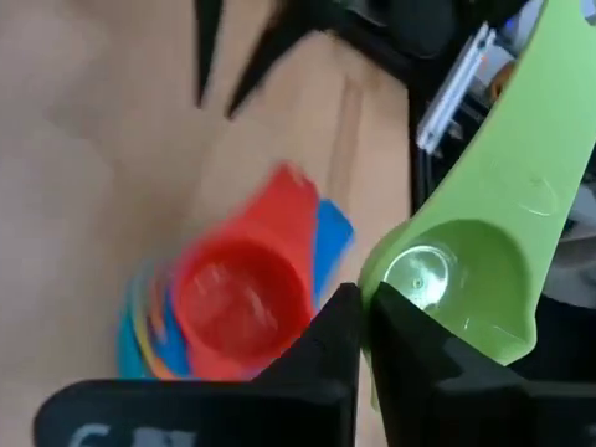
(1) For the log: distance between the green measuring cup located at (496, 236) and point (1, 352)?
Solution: 20.6 centimeters.
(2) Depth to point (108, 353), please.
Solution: 20.2 centimeters.
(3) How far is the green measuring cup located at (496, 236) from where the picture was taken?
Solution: 11.7 centimeters.
